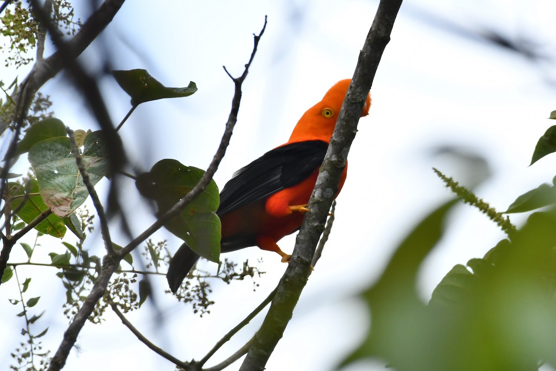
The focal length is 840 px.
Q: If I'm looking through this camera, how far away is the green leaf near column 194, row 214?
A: 31.3 inches
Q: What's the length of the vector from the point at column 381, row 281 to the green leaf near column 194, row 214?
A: 13.8 inches
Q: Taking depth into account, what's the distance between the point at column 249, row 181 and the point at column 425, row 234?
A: 26.3 inches
